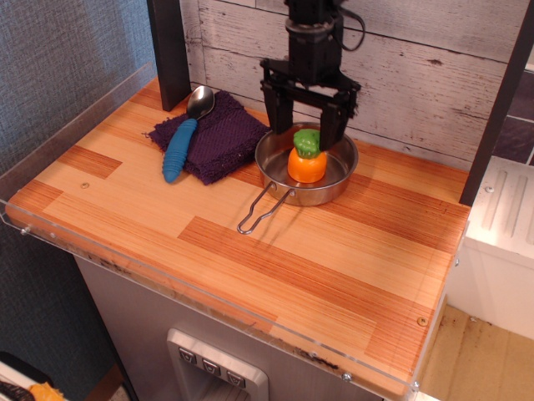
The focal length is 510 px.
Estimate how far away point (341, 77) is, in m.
0.441
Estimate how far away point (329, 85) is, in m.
0.431
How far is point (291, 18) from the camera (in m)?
0.413
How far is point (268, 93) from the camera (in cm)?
47.1
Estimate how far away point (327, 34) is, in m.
0.412
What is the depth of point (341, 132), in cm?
47.3
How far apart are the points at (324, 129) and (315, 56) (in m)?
0.066
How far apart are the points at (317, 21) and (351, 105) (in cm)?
7.6
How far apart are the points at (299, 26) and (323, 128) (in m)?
0.090
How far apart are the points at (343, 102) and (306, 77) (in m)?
0.038
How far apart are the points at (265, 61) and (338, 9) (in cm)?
8.7
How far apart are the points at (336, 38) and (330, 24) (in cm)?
2.5
